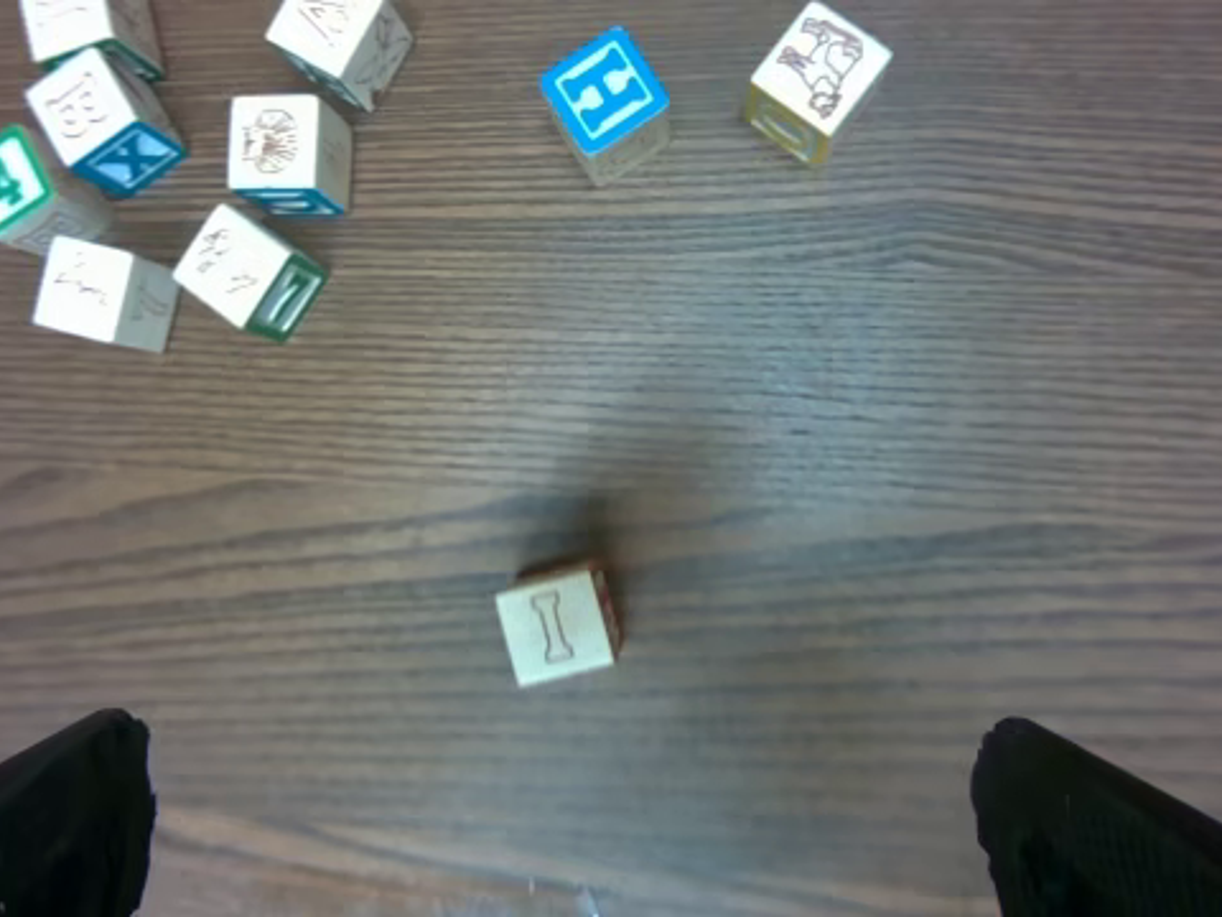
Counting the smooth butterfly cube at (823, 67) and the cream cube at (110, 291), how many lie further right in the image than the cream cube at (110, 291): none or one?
one
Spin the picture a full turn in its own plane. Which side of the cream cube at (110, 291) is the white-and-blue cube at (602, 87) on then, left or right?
right
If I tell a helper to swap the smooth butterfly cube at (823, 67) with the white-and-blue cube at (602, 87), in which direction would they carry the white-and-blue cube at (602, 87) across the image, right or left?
right
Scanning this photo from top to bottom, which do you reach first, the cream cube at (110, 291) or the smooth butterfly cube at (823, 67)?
the smooth butterfly cube
